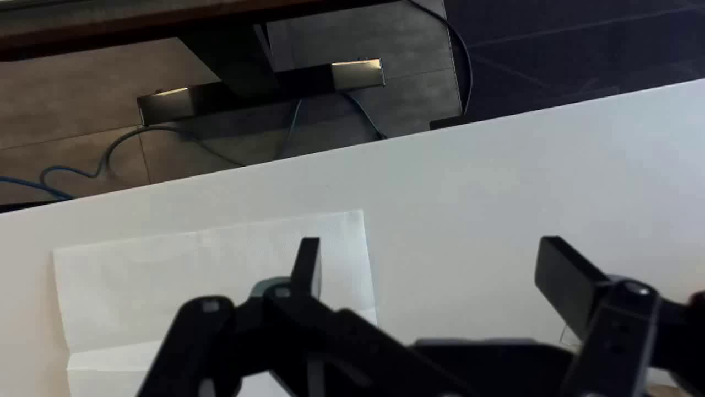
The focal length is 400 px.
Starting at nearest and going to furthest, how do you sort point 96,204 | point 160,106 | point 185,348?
point 185,348, point 96,204, point 160,106

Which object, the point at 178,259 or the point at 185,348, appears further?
the point at 178,259

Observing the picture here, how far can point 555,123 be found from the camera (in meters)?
0.324

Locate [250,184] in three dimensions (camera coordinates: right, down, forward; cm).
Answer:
(-8.1, -1.3, 31.3)

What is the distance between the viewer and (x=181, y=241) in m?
0.313

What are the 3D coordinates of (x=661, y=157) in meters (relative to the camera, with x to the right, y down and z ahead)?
(0.252, -0.036, 0.332)

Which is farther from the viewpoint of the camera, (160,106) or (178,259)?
(160,106)

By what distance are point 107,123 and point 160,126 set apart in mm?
143

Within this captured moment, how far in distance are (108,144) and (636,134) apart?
1145mm

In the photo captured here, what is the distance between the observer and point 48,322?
12.33 inches

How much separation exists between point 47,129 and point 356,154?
43.41 inches

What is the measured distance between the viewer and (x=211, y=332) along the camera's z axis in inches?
3.84

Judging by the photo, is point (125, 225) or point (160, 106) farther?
point (160, 106)

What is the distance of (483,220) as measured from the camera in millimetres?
325

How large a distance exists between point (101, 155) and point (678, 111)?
1.184 meters

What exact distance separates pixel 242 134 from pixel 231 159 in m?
0.071

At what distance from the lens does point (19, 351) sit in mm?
312

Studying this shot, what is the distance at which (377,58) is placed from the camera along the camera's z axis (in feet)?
3.531

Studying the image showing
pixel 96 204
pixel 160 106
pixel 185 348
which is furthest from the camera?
pixel 160 106

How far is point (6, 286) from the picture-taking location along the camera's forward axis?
1.019 ft

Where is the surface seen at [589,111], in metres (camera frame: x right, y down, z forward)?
(0.189, -0.073, 0.325)

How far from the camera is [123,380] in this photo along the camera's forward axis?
0.314 m

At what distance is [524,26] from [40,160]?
1.329m
